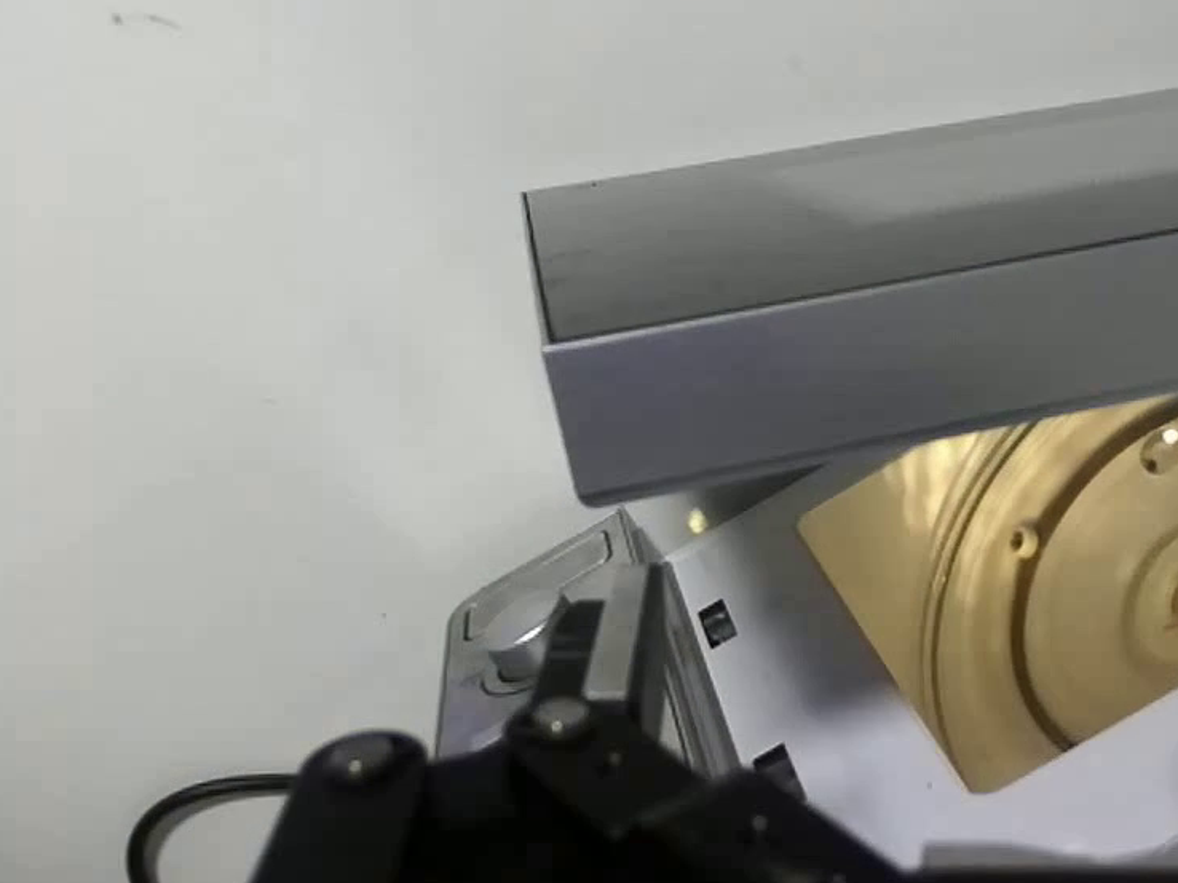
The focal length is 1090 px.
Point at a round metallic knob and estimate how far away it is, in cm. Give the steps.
Location: (519, 629)
Edges: (499, 678), (535, 591)
Span in the image = √((535 − 499)² + (678 − 591)²) = 94 px
Real span ≈ 3.1 cm
Depth = focal length × real span / span in the image = 1090 × 3.1 / 94 = 35.9 cm
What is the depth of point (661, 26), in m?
0.39
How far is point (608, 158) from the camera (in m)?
0.40
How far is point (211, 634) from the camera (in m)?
0.42
